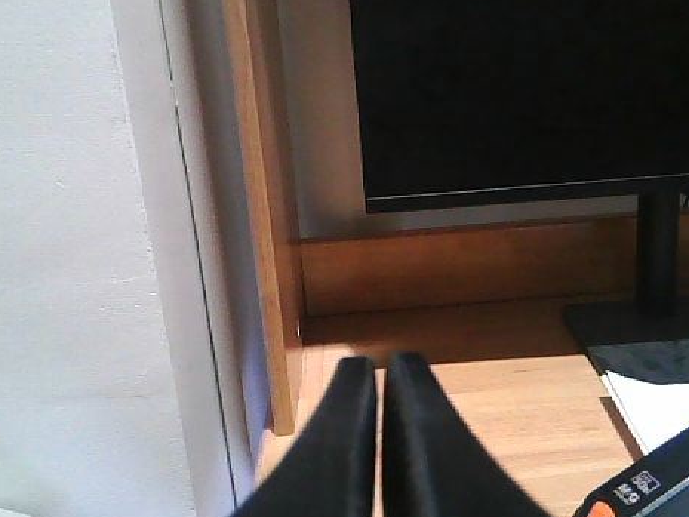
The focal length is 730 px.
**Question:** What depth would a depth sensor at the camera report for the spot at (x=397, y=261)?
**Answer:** ~72.7 cm.

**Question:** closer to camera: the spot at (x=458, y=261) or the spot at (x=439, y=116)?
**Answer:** The spot at (x=439, y=116).

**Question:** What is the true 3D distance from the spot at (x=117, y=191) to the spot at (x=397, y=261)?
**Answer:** ~31.2 cm.

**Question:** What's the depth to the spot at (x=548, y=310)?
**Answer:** ~68.5 cm.

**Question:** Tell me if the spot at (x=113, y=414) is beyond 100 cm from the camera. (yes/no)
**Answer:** No.

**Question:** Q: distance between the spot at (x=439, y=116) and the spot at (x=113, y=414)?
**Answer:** ~32.1 cm.

